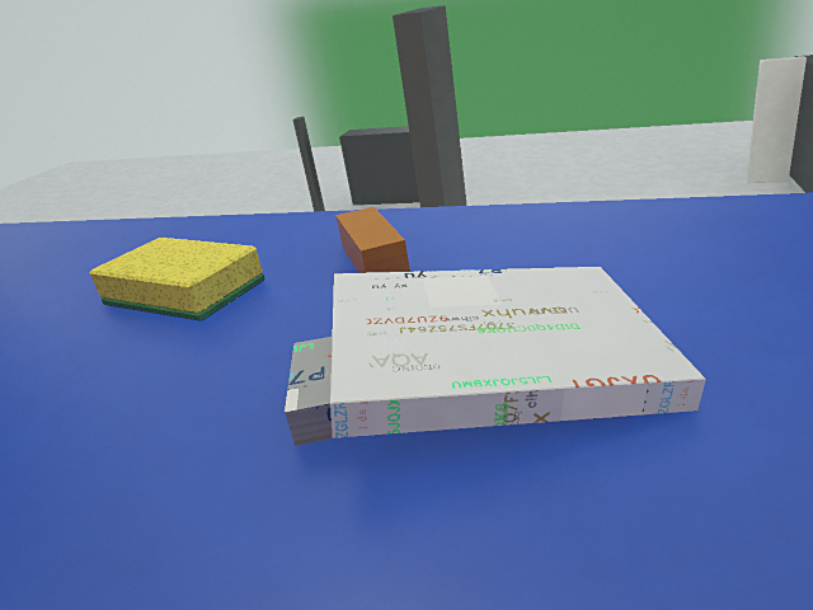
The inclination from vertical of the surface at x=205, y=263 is 90°.
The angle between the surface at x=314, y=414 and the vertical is 0°.
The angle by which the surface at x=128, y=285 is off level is 89°.
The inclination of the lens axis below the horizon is 27°.
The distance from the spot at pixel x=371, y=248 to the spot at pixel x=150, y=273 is 16.5 centimetres.
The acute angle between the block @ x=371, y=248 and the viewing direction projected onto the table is 13°.
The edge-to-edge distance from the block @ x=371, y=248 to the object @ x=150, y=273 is 7.0 centimetres.
